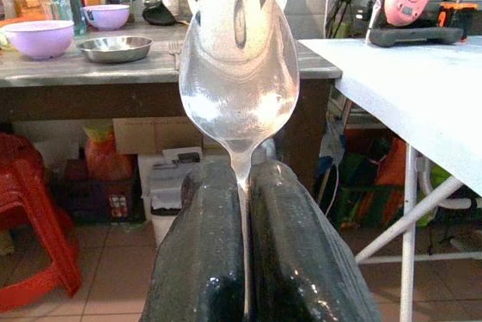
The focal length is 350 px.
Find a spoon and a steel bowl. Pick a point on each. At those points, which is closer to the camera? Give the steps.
Spoon: pixel (238, 79), depth ≈ 11.3 cm
Steel bowl: pixel (97, 52), depth ≈ 66.9 cm
Compare the depths: 11.3 < 66.9
Closer: spoon
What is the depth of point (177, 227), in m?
0.070
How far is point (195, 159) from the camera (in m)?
1.207
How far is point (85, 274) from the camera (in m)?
1.145
